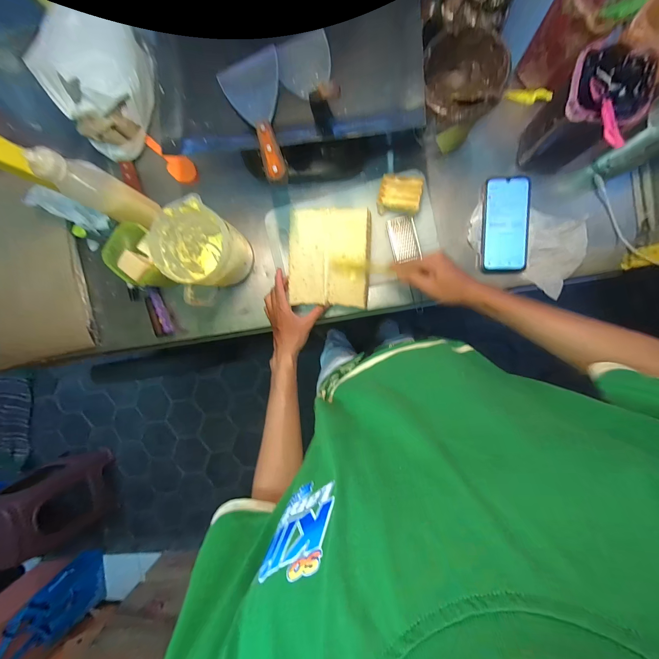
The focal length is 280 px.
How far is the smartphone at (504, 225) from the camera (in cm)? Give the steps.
Edges: (507, 177), (502, 273)
Physical size parallel to the image plane ≈ 18.0 cm
Apparent size = √((507 − 502)² + (273 − 177)²) = 96 px
Distance from the camera = focal length × physical size / apparent size = 280 × 18.0 / 96 = 52.5 cm
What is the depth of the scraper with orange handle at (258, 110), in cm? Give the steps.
Edges: (228, 67), (285, 179)
Physical size parallel to the image plane ≈ 18.5 cm
Apparent size = √((285 − 228)² + (179 − 67)²) = 126 px
Distance from the camera = focal length × physical size / apparent size = 280 × 18.5 / 126 = 41.1 cm
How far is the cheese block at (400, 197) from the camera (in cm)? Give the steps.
Edges: (377, 194), (422, 194)
Physical size parallel to the image plane ≈ 8.4 cm
Apparent size = 422 − 377 = 45 px
Distance from the camera = focal length × physical size / apparent size = 280 × 8.4 / 45 = 52.3 cm
